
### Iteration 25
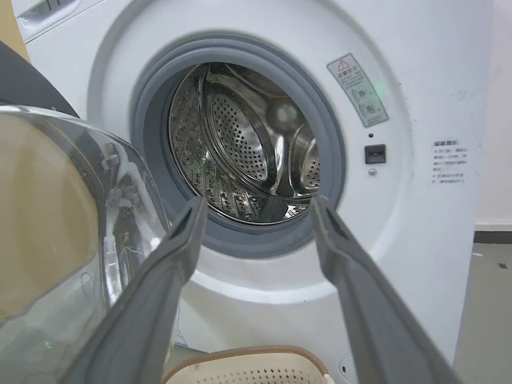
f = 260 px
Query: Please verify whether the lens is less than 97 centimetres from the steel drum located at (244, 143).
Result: Yep.
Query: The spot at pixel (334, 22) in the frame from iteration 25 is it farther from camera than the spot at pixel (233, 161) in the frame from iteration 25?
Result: Nope.
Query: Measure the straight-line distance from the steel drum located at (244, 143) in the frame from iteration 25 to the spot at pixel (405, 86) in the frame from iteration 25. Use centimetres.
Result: About 56.2 centimetres.

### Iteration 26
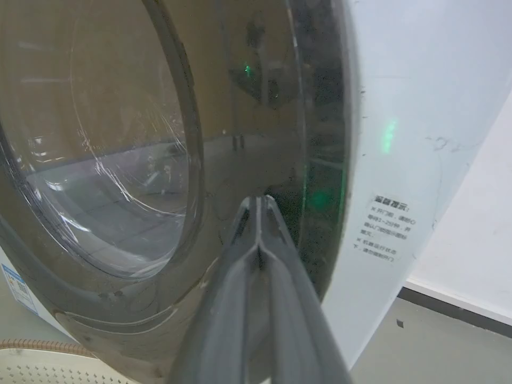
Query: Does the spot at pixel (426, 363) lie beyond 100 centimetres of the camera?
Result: Nope.

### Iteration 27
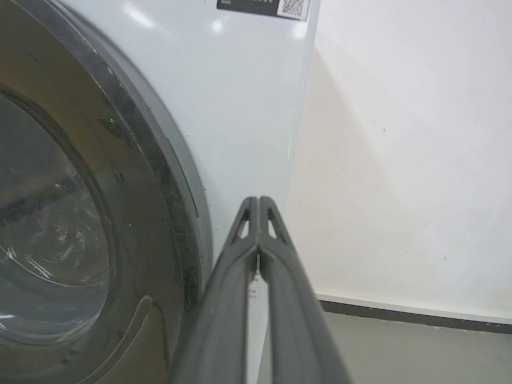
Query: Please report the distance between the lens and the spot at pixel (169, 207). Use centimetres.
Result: About 17.9 centimetres.
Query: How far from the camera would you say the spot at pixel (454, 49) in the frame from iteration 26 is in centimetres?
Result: About 12.8 centimetres.
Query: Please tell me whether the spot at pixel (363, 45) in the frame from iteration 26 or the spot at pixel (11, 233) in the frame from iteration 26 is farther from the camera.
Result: The spot at pixel (11, 233) in the frame from iteration 26.
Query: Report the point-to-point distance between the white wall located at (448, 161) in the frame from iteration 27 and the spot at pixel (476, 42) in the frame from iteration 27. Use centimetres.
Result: About 28.3 centimetres.
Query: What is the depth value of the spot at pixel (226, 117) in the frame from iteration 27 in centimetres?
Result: About 19.5 centimetres.
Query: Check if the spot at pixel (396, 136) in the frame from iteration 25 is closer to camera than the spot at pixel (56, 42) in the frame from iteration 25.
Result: Yep.
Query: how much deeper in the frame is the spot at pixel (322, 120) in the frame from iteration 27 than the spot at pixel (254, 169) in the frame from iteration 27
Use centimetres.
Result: About 46.1 centimetres.
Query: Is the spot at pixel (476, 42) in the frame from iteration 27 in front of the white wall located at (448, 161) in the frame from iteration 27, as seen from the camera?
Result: Yep.
